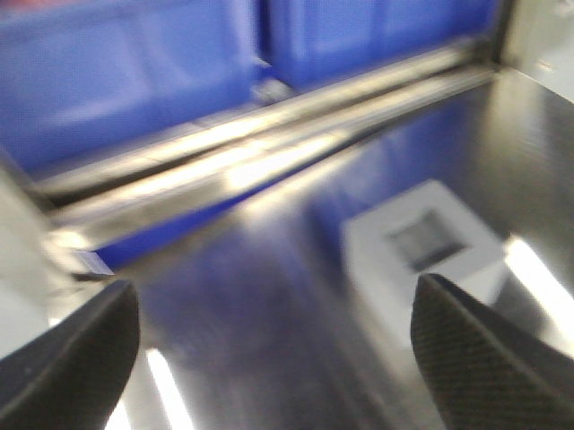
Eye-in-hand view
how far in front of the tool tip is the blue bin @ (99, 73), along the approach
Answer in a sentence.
I'd say 36.6 centimetres.

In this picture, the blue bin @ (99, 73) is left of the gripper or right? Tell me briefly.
Left, as far as I can tell.

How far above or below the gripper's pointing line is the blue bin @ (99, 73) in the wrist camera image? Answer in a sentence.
It's 2.0 centimetres up.

